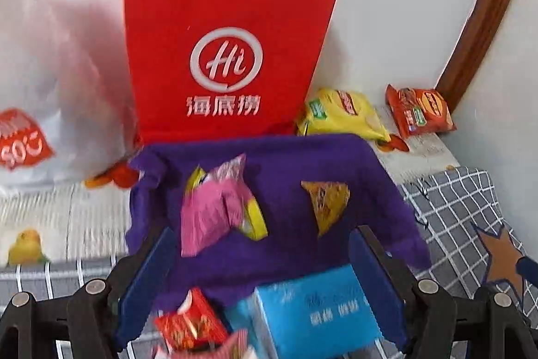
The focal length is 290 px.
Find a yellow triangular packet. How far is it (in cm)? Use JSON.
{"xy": [327, 206], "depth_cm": 33.4}
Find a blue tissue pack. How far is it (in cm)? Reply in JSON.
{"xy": [317, 315], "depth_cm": 22.0}
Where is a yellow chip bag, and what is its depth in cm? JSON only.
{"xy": [340, 114], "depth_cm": 47.3}
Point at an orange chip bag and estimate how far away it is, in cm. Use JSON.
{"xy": [421, 111], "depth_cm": 54.4}
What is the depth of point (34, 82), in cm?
20.5
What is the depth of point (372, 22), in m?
0.448
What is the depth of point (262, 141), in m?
0.409
